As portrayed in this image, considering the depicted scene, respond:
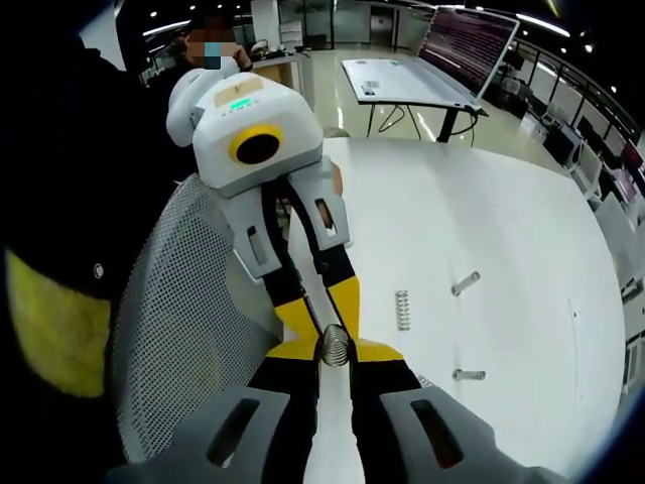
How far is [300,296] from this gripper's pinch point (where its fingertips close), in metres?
0.038

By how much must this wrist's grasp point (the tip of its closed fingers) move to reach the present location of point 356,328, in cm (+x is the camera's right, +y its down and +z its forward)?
(1.3, -0.6, 1.0)

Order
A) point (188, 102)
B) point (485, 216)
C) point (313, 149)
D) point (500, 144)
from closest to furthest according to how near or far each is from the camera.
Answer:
point (188, 102) < point (313, 149) < point (485, 216) < point (500, 144)

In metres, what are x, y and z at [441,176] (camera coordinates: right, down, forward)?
(0.229, -0.143, 0.384)

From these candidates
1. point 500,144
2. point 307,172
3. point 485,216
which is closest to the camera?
point 307,172

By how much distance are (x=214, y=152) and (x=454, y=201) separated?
0.395m

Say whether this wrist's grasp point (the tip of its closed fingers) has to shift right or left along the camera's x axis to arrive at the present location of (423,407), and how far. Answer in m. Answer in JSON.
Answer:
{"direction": "right", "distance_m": 0.025}

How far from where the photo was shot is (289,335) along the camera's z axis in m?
0.250

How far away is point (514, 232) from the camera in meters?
0.312

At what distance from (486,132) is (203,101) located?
3.362m

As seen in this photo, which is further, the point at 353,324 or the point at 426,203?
the point at 426,203

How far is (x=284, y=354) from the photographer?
86mm

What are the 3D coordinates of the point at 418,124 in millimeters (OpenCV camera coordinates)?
(1014, -1410, 2036)

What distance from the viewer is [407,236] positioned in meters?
0.315

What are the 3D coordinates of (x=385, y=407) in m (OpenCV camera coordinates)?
(0.016, 0.049, 0.049)

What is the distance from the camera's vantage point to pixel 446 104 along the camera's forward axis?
0.973 feet

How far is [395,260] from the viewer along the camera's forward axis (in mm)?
295

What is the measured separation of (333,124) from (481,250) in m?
2.150

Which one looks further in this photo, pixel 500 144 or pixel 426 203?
pixel 500 144

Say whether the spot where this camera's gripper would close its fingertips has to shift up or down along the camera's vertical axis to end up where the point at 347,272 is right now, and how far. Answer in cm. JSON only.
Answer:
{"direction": "up", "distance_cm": 4.5}

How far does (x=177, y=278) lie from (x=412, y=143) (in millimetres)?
523

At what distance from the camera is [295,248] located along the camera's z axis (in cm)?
31.1

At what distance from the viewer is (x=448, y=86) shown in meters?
0.330

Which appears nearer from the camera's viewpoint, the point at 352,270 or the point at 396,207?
the point at 352,270

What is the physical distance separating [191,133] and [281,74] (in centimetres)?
197.3

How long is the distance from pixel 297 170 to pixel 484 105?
493.2 centimetres

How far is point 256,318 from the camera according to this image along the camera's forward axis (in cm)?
25.4
